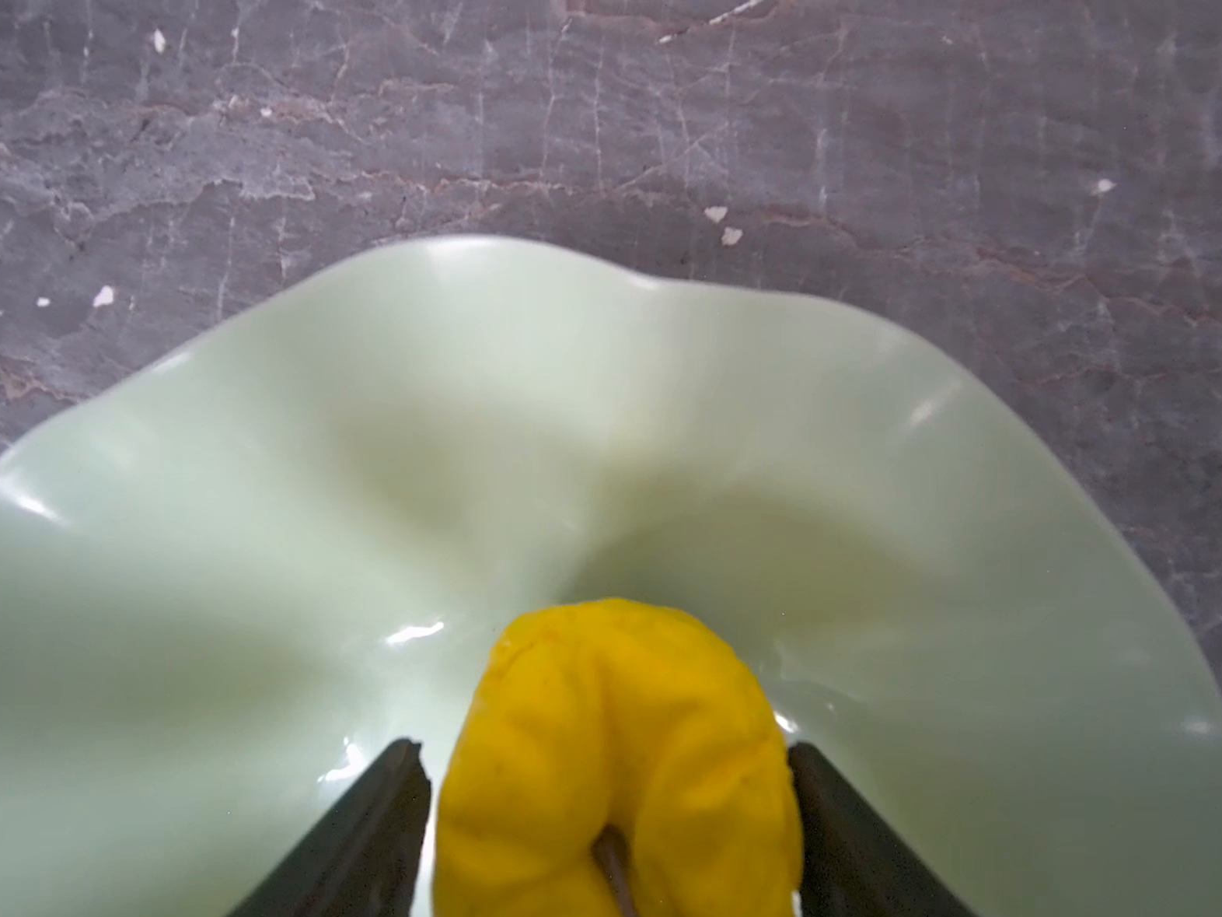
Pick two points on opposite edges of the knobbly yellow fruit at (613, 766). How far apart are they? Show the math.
Actual size: about 5.2 cm
Edge pixels: (449, 766), (787, 766)
Apparent size = 787 - 449 = 338 px
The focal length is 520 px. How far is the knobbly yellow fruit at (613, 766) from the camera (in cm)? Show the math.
Distance from the camera = focal length * actual size / apparent size = 520 * 5.2 / 338 = 8.0 cm
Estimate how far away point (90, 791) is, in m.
0.10
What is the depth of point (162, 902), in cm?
10.6
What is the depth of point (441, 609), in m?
0.13
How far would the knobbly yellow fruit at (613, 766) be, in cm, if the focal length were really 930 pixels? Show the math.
Distance from the camera = focal length * actual size / apparent size = 930 * 5.2 / 338 = 14.3 cm
